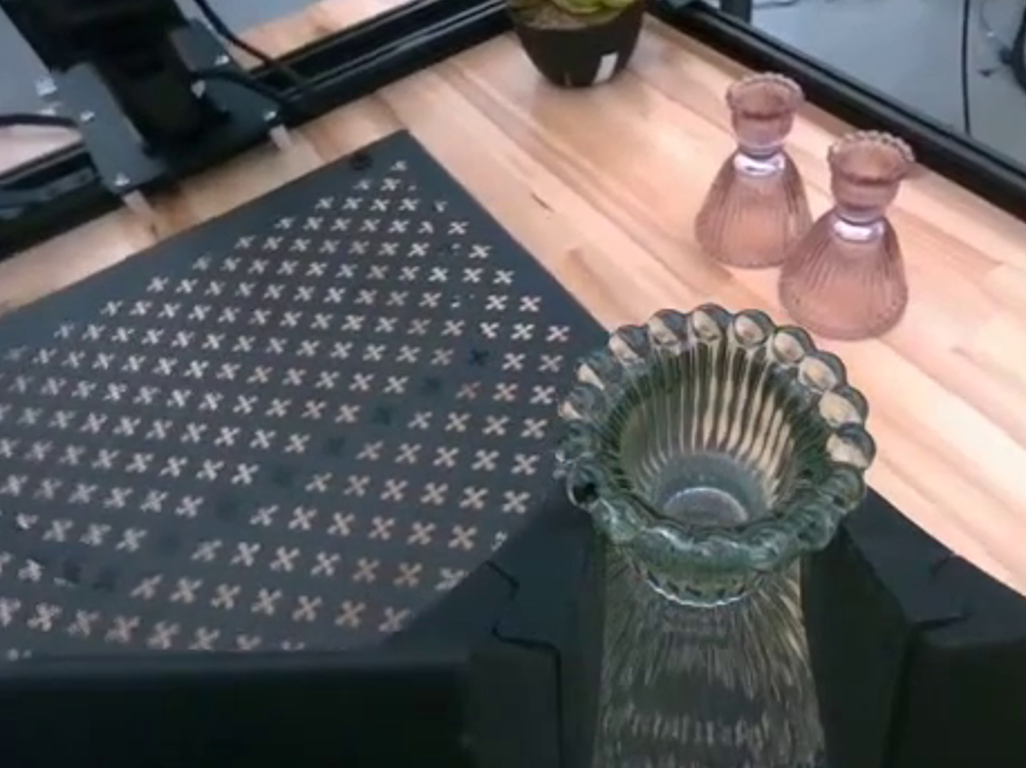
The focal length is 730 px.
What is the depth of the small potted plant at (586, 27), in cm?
52.8
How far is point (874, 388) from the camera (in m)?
0.367
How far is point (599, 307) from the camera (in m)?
0.415
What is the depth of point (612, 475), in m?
0.095
